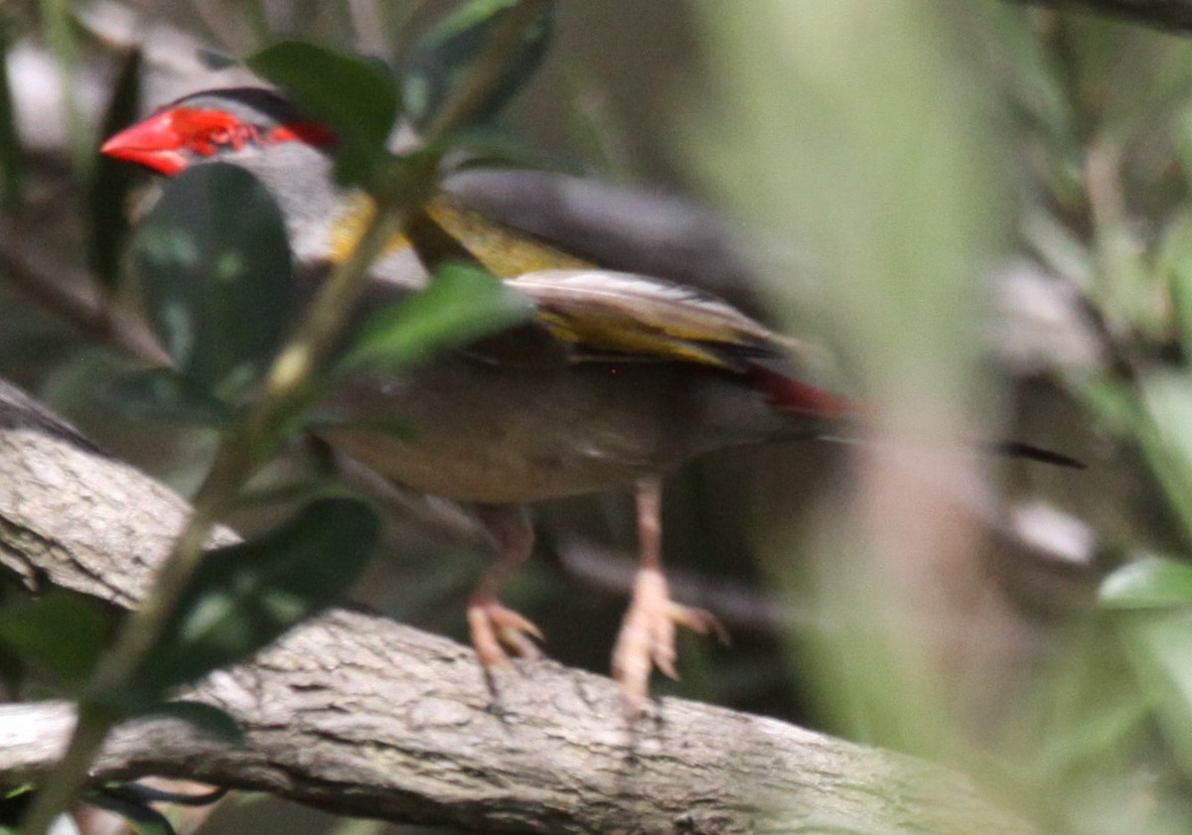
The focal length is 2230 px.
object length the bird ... 11cm
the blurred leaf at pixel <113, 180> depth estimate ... 26cm
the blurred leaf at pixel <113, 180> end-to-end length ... 3cm
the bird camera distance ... 24cm
